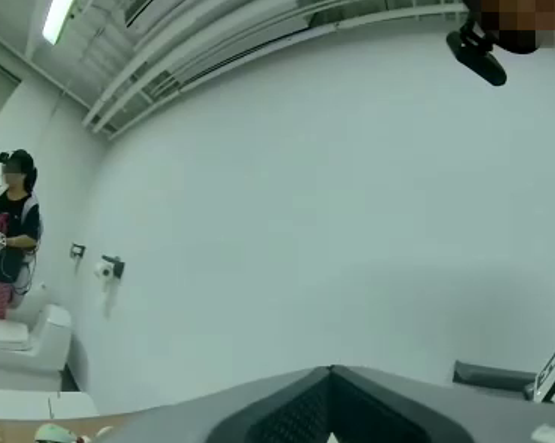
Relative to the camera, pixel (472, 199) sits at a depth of 45.3 centimeters.
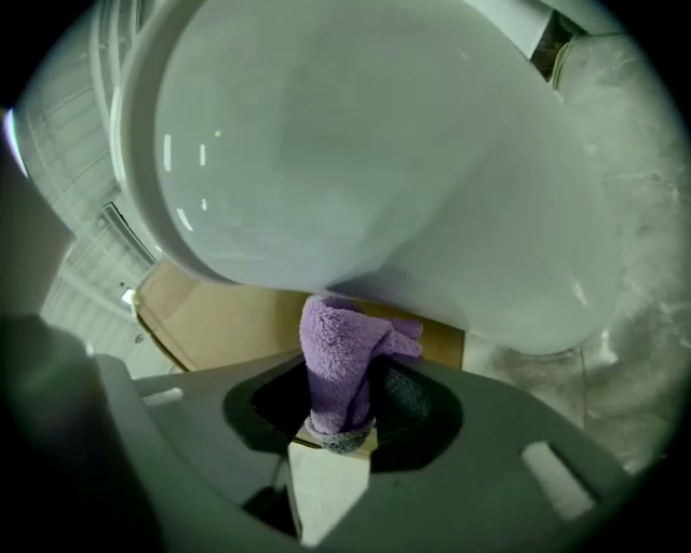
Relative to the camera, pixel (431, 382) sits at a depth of 5.2 centimeters.
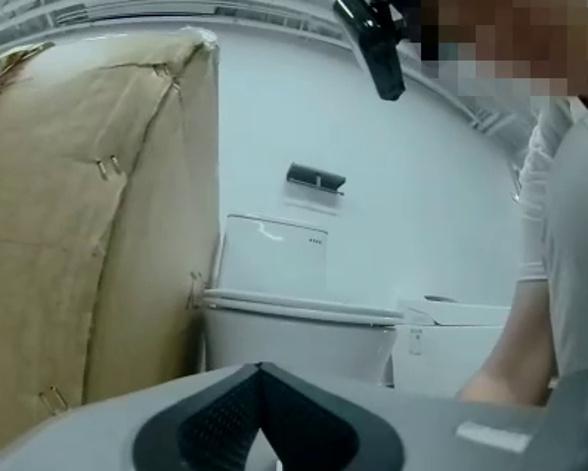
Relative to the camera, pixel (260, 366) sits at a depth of 9.6 centimeters.
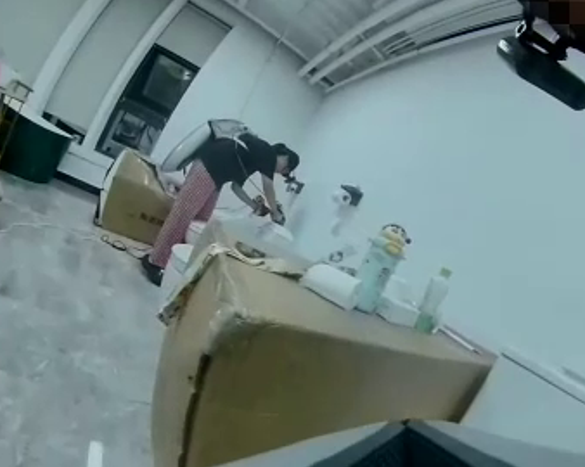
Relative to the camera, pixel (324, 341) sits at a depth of 28.5 centimeters.
